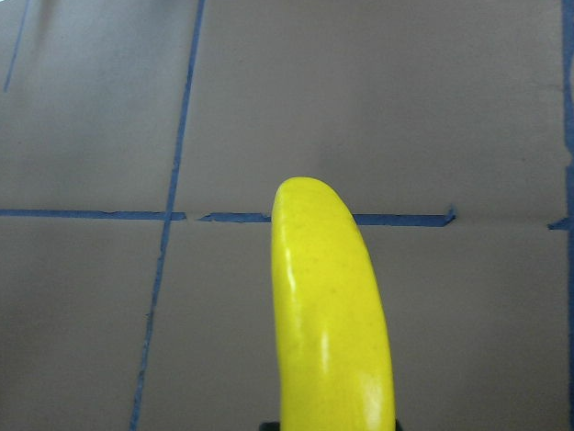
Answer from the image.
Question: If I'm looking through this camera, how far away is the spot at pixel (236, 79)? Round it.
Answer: Around 0.49 m

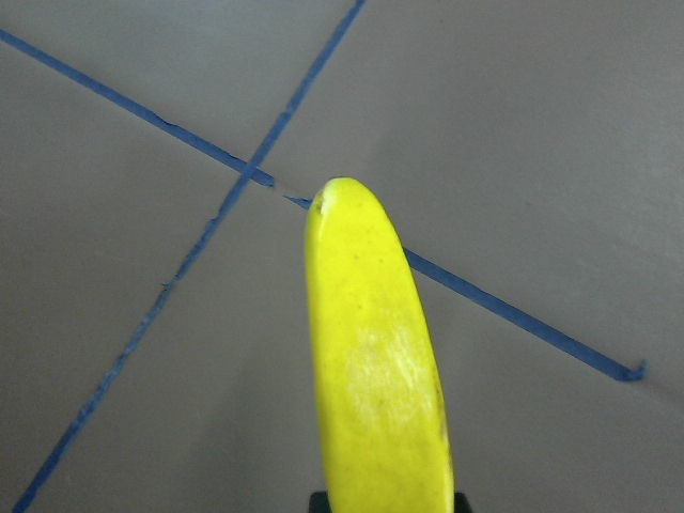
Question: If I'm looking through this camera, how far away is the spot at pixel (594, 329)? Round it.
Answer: Around 0.32 m

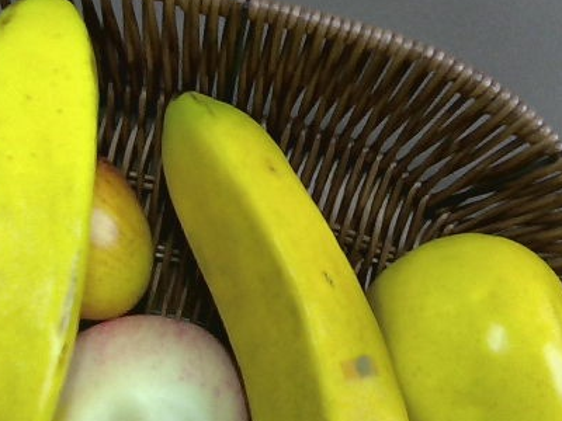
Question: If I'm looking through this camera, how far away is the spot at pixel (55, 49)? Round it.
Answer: Around 0.17 m

